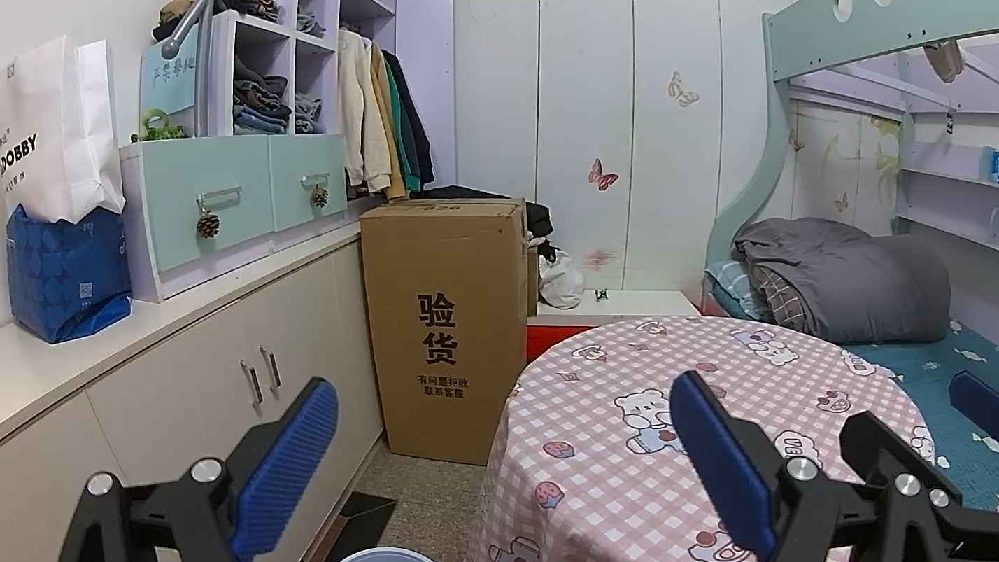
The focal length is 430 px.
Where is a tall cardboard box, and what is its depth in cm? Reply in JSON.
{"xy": [445, 267], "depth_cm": 115.6}
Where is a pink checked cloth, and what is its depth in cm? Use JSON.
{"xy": [601, 539], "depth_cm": 28.2}
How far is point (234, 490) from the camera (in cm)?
6.3
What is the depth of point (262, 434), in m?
0.080
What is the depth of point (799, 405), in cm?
42.2
